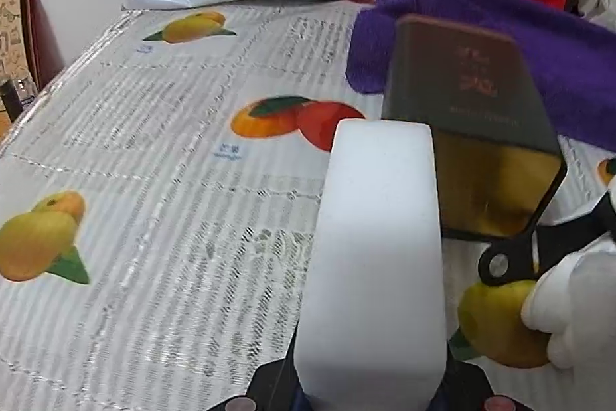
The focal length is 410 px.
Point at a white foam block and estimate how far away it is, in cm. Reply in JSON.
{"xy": [368, 353], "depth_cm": 7.6}
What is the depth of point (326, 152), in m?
0.226
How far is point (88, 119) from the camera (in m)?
0.228
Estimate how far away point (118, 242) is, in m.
0.172
